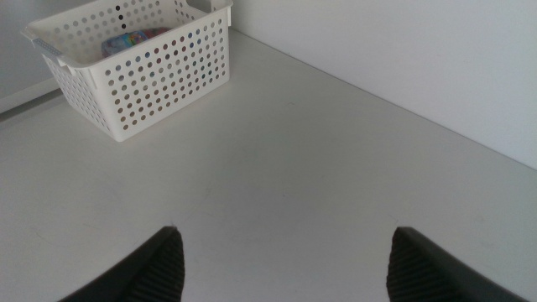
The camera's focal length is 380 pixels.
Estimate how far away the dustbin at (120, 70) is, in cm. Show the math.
Actual size ≈ 28.0 cm
Endpoints: (50, 70), (229, 70)
Apparent size = 229 - 50 = 179 px
Distance = focal length × actual size / apparent size = 380 × 28.0 / 179 = 59.4 cm
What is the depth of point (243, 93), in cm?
68.1
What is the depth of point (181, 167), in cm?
54.8
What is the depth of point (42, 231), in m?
0.473
